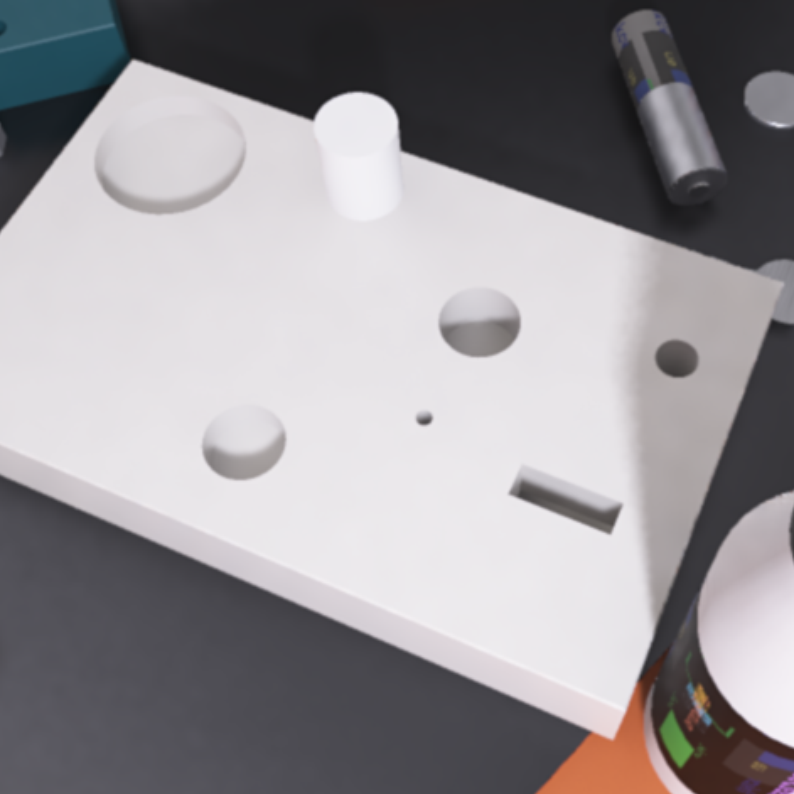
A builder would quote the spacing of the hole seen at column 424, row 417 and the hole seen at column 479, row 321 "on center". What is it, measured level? around 3.1 centimeters
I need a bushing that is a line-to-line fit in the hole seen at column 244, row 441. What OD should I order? around 2.1 centimeters
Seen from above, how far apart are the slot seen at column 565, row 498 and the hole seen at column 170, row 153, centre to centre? around 15.1 centimeters
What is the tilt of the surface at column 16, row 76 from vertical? around 0°
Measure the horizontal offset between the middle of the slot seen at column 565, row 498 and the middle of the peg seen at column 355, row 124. around 10.7 centimeters
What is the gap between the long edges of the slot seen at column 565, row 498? around 0.9 centimeters
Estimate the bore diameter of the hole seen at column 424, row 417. around 0.4 centimeters
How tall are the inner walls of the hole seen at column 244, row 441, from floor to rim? around 1.0 centimeters
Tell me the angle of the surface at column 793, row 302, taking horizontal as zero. around 0°
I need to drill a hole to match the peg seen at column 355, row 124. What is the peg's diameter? around 2.2 centimeters
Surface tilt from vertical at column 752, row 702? around 1°
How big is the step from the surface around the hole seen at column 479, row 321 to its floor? around 1.7 centimeters
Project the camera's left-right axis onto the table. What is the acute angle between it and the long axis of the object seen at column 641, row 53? around 80°
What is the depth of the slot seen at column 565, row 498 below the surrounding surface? around 1.6 centimeters
